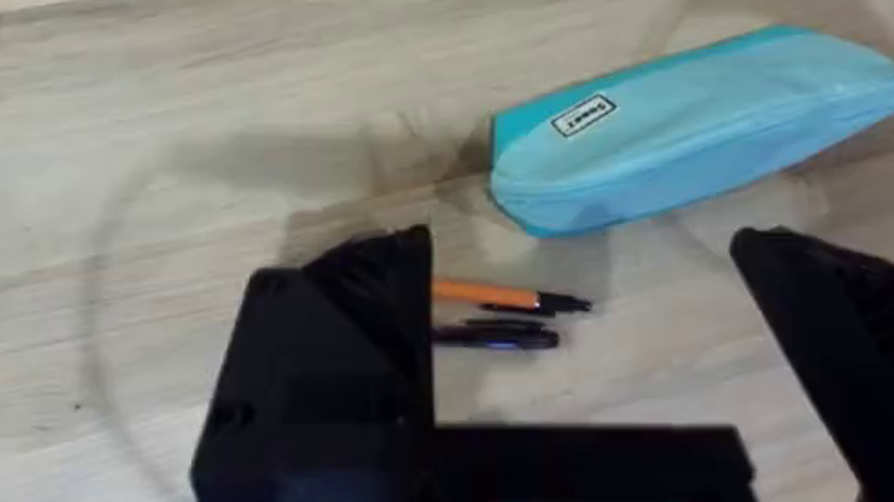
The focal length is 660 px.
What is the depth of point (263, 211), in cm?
36.7
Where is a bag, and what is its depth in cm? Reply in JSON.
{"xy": [650, 139], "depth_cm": 31.8}
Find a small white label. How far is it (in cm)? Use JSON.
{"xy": [594, 108], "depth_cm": 35.5}
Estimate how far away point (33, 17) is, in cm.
35.1
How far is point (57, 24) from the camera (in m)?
0.353
